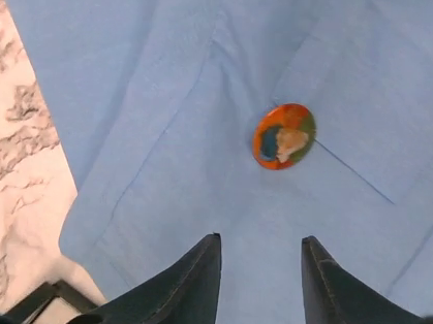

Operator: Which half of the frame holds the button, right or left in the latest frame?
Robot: right
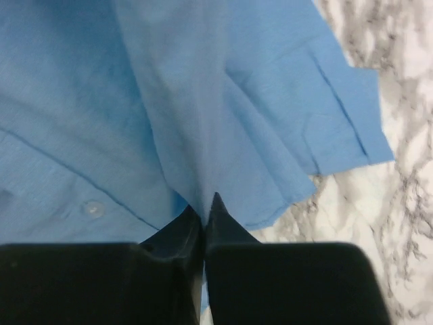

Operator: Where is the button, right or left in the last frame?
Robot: left
